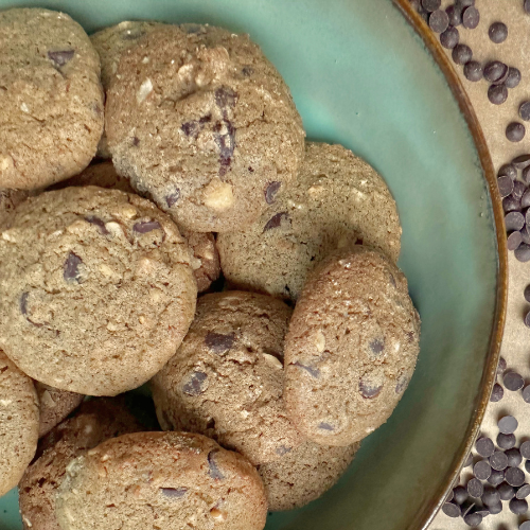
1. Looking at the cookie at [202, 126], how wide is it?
5.8 cm
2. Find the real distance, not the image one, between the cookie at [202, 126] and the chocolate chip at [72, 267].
5.9 cm
